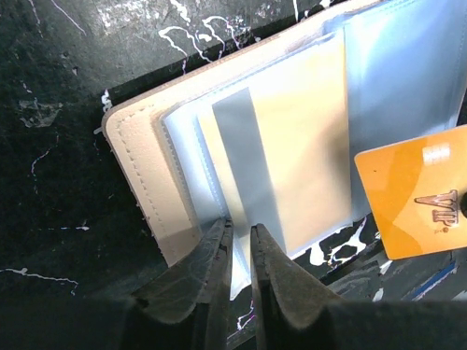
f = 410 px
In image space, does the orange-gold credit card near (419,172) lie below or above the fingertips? Above.
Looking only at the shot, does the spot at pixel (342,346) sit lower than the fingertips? Yes.
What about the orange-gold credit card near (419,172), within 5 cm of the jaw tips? No.
